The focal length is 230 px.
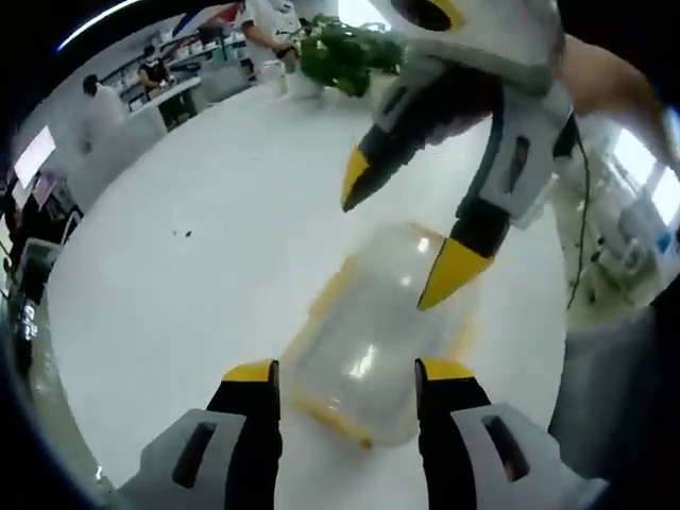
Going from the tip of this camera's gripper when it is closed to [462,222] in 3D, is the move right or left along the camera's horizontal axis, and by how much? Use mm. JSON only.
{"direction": "right", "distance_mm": 55}

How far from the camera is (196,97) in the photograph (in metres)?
2.02

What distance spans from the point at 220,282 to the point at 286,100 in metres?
0.66

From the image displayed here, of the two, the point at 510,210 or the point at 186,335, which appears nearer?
the point at 510,210

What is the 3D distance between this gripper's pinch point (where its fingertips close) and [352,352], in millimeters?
92

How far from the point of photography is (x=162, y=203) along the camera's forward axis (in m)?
0.33

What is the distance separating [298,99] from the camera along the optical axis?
23.58 inches

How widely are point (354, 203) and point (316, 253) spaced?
0.12 m

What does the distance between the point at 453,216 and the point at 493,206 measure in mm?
250

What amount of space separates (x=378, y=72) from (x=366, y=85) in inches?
2.00

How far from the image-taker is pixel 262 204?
1.024 ft

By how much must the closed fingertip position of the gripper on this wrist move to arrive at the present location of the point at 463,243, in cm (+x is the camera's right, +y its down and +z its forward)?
(5.5, -5.6, -3.3)

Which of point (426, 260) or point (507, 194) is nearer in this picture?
point (507, 194)

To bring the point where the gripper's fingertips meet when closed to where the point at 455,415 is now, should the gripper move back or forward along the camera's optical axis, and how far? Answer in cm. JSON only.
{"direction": "back", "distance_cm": 7.3}

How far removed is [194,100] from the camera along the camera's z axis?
2084mm

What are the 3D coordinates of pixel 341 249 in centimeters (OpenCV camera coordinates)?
(-0.6, -0.7, 27.1)

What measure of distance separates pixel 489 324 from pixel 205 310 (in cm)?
33.2

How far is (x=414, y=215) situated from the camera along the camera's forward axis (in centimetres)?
30.5

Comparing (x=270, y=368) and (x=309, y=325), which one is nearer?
(x=270, y=368)

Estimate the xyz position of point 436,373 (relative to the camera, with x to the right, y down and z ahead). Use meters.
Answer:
(0.039, 0.051, 0.082)

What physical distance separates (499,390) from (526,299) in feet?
0.43

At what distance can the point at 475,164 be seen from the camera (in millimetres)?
399

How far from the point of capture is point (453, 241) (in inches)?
3.69

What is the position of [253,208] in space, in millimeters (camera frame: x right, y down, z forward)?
(-137, -69, 308)

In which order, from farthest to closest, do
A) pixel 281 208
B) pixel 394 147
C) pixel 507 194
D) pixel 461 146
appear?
pixel 461 146, pixel 281 208, pixel 394 147, pixel 507 194

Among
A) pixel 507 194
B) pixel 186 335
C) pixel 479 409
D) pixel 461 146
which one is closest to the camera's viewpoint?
pixel 479 409

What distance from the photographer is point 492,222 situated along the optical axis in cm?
8.2
